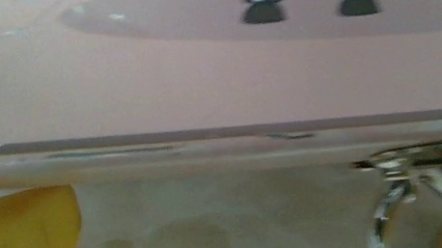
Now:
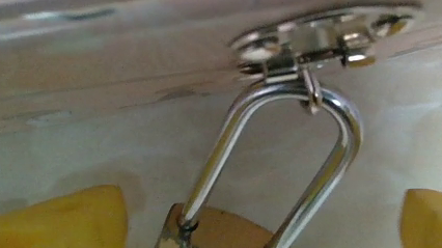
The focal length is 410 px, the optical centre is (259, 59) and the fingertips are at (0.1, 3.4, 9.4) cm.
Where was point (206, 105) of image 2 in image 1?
[292, 175]
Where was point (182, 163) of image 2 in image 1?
[263, 223]
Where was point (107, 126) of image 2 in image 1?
[202, 185]
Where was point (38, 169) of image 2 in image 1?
[142, 217]
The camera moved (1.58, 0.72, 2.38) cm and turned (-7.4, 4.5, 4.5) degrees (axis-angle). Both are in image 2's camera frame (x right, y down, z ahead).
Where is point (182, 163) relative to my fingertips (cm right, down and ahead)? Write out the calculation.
In image 1: (263, 223)
Lens distortion: small
Without the rotation = (263, 223) rotated by (7.4, -4.5, -4.5) degrees = (242, 165)
Shift in x = 242 - 182 = 60 px
Pixels from centre = 242 - 259 = -17 px
Depth = (focal length · move right - pixels from centre · move ahead) / shift = (410 · 1.58 - (-17) · 2.38) / 60 = (647.8 - (-40.46)) / 60 = 688.26 / 60 = 11.5 cm
Right of the camera = (x - centre x) · depth / focal length = (182 - 259) · 11.5 / 410 = -2.2 cm
Down from the camera = (y - centre y) · depth / focal length = (163 - 59) · 11.5 / 410 = 2.9 cm
From the fingertips = (right, down, depth) - fingertips = (-2.2, 2.9, 11.5) - (0.1, 3.4, 9.4) = (-2.3, -0.5, 2.1) cm
Would the fingertips close on that exact spot? no
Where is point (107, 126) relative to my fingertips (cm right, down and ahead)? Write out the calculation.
In image 1: (202, 185)
Lens distortion: small
Without the rotation = (202, 185) rotated by (7.4, -4.5, -4.5) degrees = (179, 135)
Shift in x = 179 - 107 = 72 px
Pixels from centre = 179 - 259 = -80 px
Depth = (focal length · move right - pixels from centre · move ahead) / shift = (410 · 1.58 - (-80) · 2.38) / 72 = (647.8 - (-190.4)) / 72 = 838.2 / 72 = 11.6 cm
Right of the camera = (x - centre x) · depth / focal length = (107 - 259) · 11.6 / 410 = -4.3 cm
Down from the camera = (y - centre y) · depth / focal length = (126 - 59) · 11.6 / 410 = 1.9 cm
From the fingertips = (right, down, depth) - fingertips = (-4.3, 1.9, 11.6) - (0.1, 3.4, 9.4) = (-4.4, -1.5, 2.2) cm
Would the fingertips close on that exact spot? no
